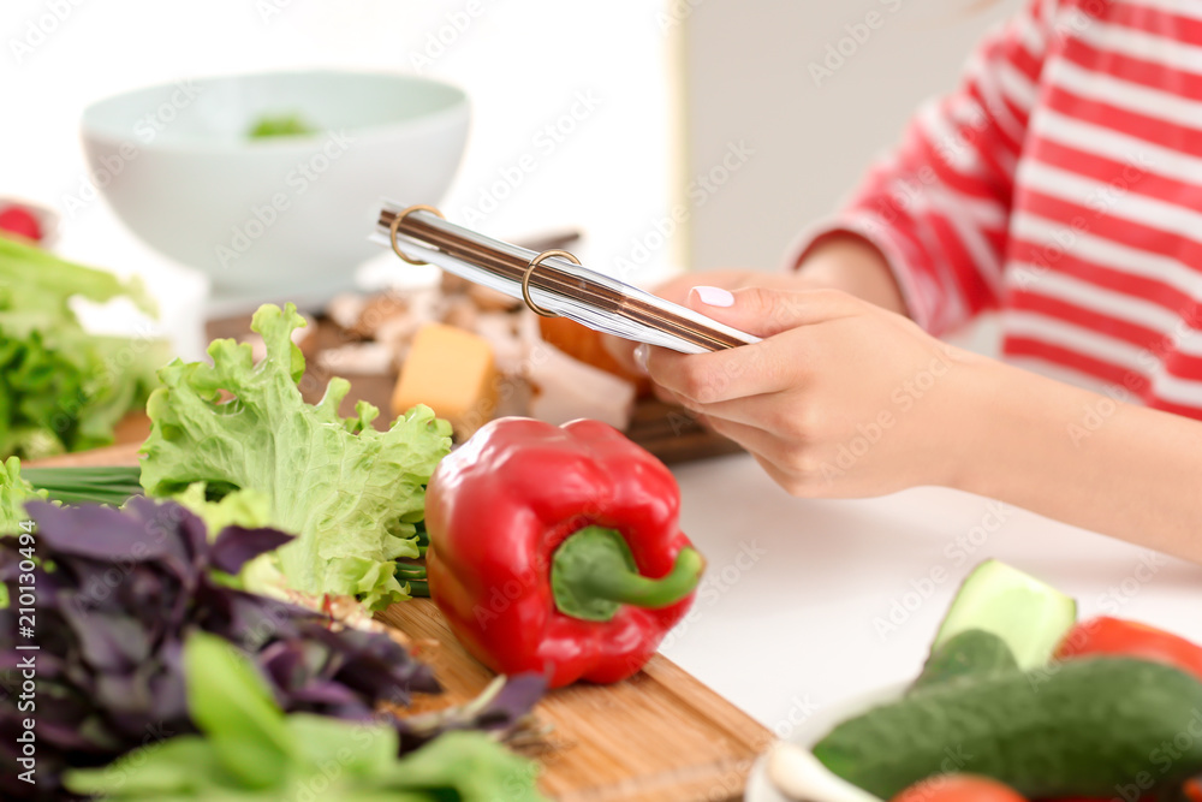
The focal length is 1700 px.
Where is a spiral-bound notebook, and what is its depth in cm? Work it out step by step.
Pixel: (549, 284)
Edges: (380, 223), (755, 342)
Size in pixels = sqrt((755 - 380)**2 + (342 - 223)**2) = 393 px
Real size ~ 15.2 cm
Distance = focal length * real size / size in pixels = 1700 * 15.2 / 393 = 65.8 cm
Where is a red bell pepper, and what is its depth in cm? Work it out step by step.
Pixel: (558, 550)
Edges: (442, 461), (664, 634)
Size in pixels = sqrt((664 - 442)**2 + (634 - 461)**2) = 281 px
Real size ~ 10.5 cm
Distance = focal length * real size / size in pixels = 1700 * 10.5 / 281 = 63.5 cm
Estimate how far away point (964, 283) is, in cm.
113.3
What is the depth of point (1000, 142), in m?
1.117
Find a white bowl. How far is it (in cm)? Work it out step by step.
Pixel: (273, 179)
Edges: (100, 186), (460, 154)
Size in pixels = sqrt((460 - 100)**2 + (186 - 154)**2) = 361 px
Real size ~ 21.8 cm
Distance = focal length * real size / size in pixels = 1700 * 21.8 / 361 = 102.7 cm
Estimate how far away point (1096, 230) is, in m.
1.016
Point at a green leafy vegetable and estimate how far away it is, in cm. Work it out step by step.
Pixel: (298, 461)
Edges: (166, 367), (416, 542)
Size in pixels = sqrt((416 - 166)**2 + (542 - 367)**2) = 305 px
Real size ~ 12.4 cm
Distance = focal length * real size / size in pixels = 1700 * 12.4 / 305 = 69.1 cm
